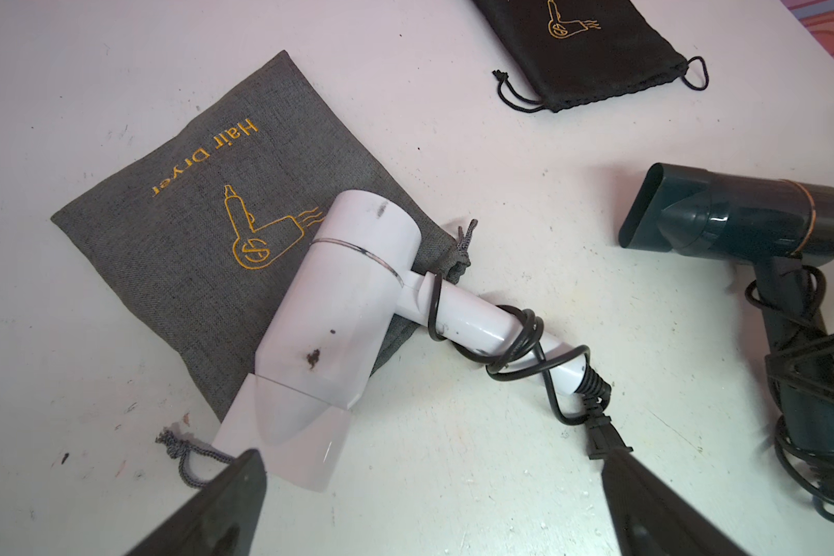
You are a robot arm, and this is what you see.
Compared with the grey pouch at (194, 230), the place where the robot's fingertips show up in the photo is lower.
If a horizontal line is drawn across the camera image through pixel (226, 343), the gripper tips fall below it.
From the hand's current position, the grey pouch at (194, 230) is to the left.
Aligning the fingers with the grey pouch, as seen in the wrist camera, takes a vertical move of 6 millimeters up.
